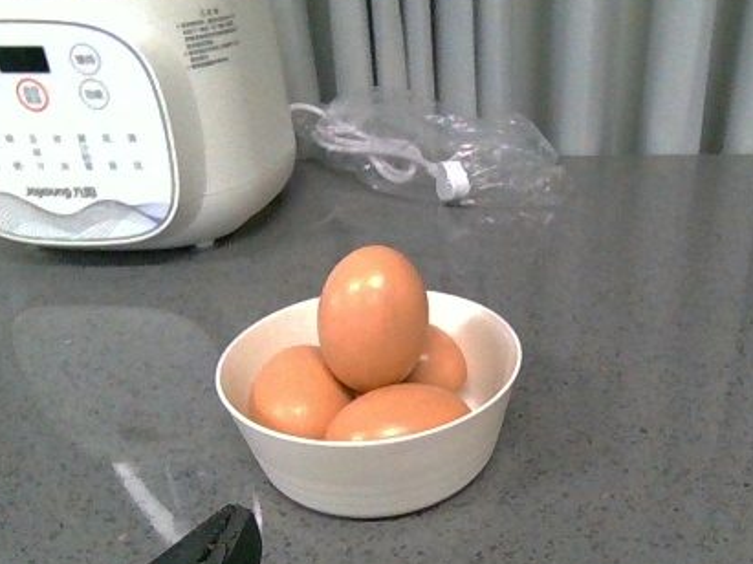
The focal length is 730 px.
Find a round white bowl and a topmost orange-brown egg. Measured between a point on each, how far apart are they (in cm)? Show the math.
Round white bowl: pixel (391, 477), depth ≈ 25.0 cm
Topmost orange-brown egg: pixel (374, 299), depth ≈ 26.3 cm
Offset across the image ≈ 6.2 cm
Depth offset = 26.3 - 25.0 = 1.3 cm
Straight-line distance = sqrt(offset across the image^2 + depth offset^2) = sqrt(6.2^2 + 1.3^2) = 6.3 cm
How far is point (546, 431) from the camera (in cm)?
31.9
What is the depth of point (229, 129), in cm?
46.0
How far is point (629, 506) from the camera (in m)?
0.276
